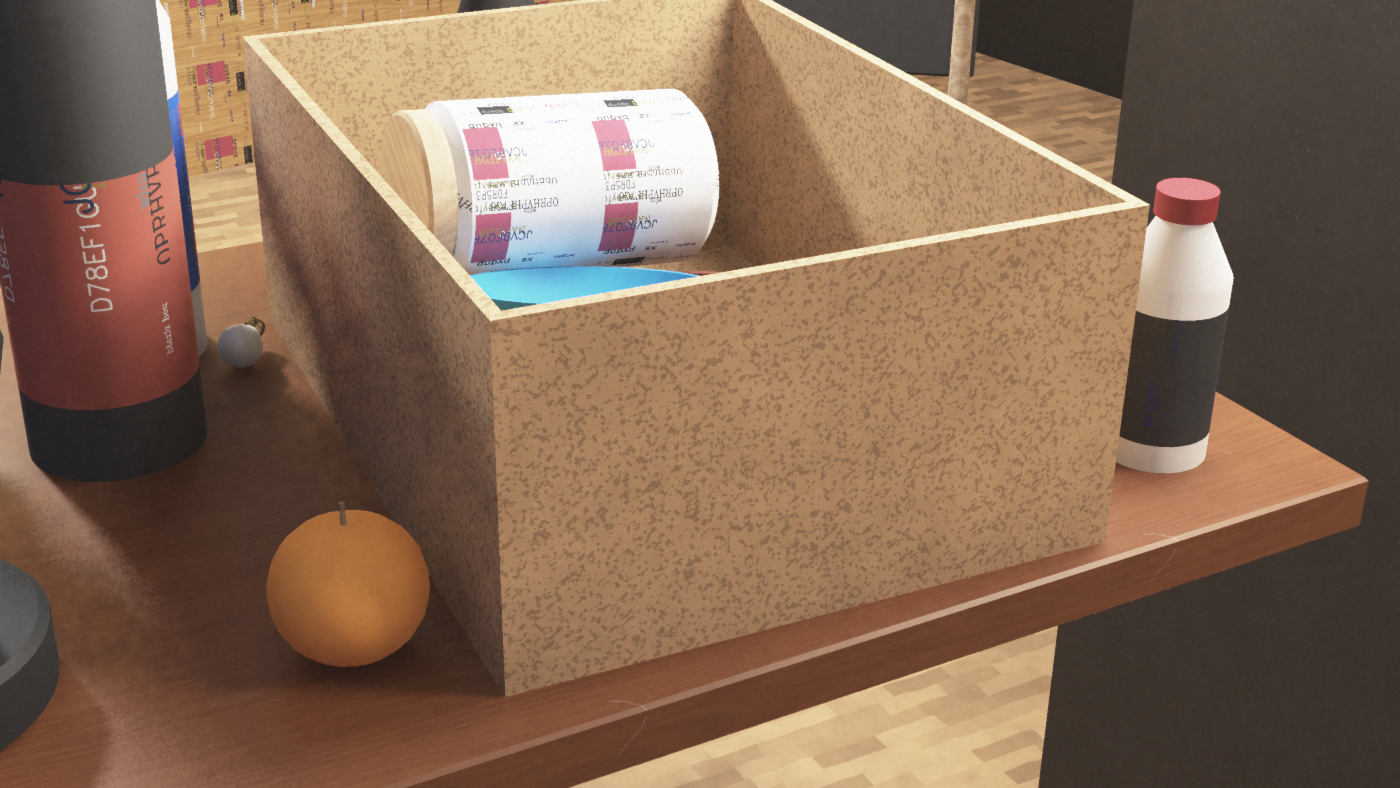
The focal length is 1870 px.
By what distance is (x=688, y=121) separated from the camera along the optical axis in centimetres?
93.5

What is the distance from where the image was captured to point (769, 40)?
1.088 m

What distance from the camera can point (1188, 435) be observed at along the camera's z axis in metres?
0.934

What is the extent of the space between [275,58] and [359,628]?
394 millimetres

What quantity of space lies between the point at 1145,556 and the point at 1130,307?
0.422ft

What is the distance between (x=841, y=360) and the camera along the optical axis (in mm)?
767

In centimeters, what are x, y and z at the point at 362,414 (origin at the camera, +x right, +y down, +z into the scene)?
(-16.5, 1.0, 91.2)

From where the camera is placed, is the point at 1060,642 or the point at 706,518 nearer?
the point at 706,518

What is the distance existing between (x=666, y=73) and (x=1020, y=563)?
1.351 ft

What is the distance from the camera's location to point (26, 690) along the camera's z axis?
732mm

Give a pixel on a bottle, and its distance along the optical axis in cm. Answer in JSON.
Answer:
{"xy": [1176, 332], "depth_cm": 90.6}

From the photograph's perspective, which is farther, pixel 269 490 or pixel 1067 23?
pixel 1067 23

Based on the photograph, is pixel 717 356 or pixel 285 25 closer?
pixel 717 356

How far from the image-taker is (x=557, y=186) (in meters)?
0.898

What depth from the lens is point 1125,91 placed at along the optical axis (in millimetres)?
1520

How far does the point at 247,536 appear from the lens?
875 millimetres

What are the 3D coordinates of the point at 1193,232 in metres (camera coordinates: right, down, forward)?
(0.237, -0.078, 0.896)

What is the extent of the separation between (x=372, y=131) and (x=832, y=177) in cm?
26.2
